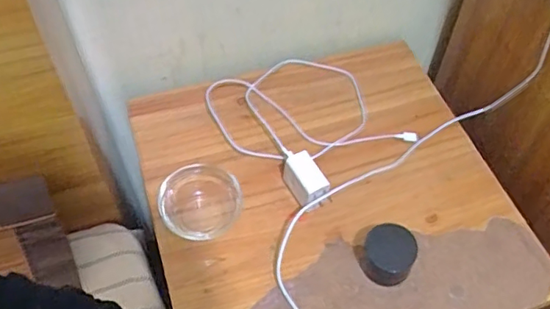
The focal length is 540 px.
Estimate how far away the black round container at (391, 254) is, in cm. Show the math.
Edges: (387, 222), (387, 286)
Physical size ≈ 6.7 cm
Apparent size = 286 - 222 = 64 px
Depth = focal length × physical size / apparent size = 540 × 6.7 / 64 = 56.5 cm
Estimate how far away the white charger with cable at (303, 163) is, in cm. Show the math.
Edges: (204, 95), (418, 138)
Physical size ≈ 27.2 cm
Apparent size = √((418 - 204)² + (138 - 95)²) = 218 px
Depth = focal length × physical size / apparent size = 540 × 27.2 / 218 = 67.4 cm
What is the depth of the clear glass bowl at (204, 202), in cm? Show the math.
Edges: (157, 202), (242, 202)
Physical size ≈ 9.6 cm
Apparent size = 242 - 157 = 85 px
Depth = focal length × physical size / apparent size = 540 × 9.6 / 85 = 61.0 cm
